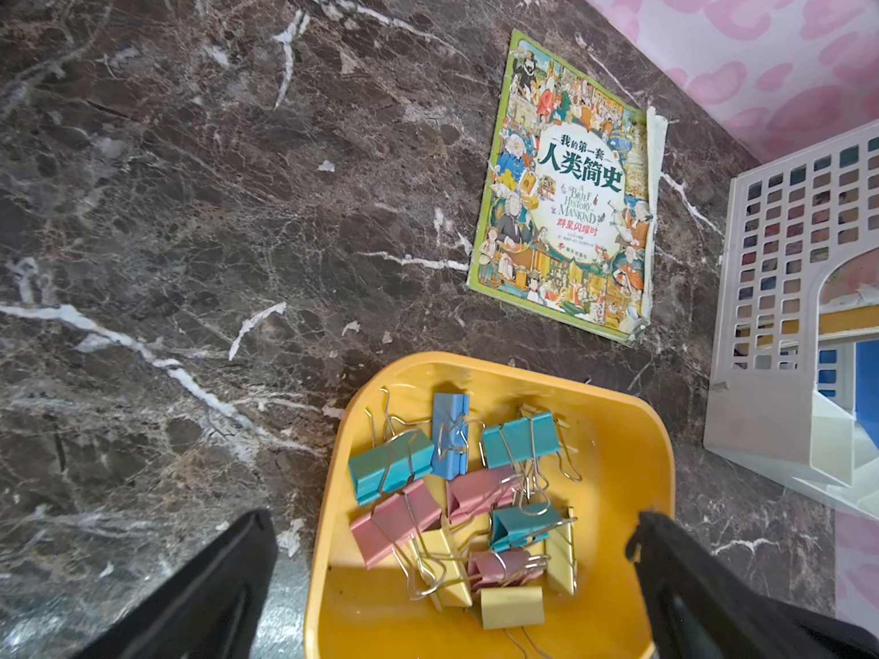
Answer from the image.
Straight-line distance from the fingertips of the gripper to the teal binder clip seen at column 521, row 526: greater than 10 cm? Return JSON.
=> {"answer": true}
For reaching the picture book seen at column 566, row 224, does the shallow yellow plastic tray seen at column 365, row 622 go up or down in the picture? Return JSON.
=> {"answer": "up"}
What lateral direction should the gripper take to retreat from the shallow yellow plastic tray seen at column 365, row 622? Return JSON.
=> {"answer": "right"}
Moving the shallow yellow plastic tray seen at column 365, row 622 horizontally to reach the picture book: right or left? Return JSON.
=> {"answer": "right"}
